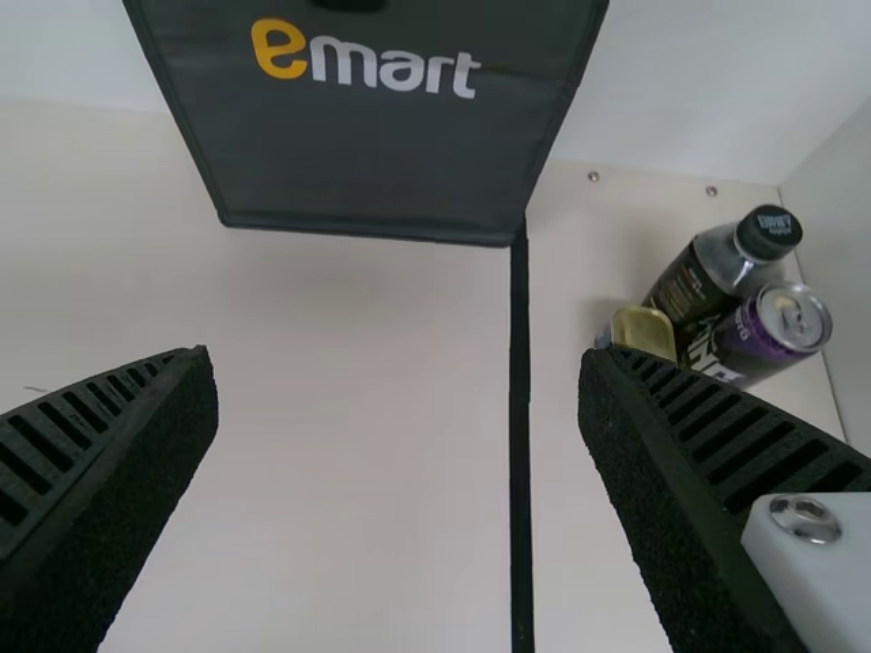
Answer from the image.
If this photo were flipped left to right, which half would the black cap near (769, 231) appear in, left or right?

left

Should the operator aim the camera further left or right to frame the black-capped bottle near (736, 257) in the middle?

right

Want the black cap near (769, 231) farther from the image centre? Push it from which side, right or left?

left

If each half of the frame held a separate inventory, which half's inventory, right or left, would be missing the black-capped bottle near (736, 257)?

left

